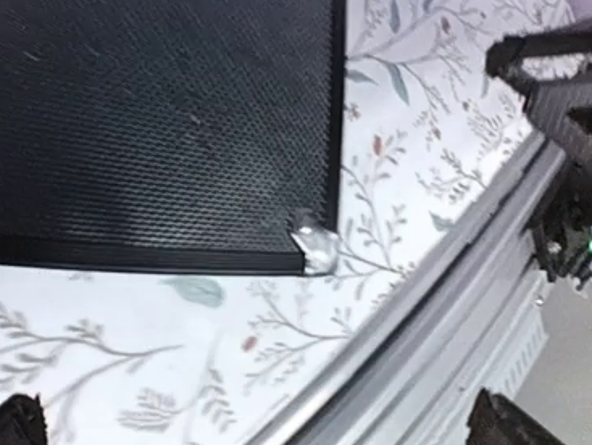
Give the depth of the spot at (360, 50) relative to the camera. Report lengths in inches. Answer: Somewhere near 11 inches.
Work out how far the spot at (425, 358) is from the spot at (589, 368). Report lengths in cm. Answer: Close to 35 centimeters.
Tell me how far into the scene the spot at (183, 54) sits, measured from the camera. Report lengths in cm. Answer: Somewhere near 15 centimeters.
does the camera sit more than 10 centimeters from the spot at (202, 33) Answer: yes
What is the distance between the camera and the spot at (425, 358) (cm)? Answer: Its depth is about 33 centimeters.
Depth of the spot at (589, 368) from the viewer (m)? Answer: I'd estimate 0.55 meters.
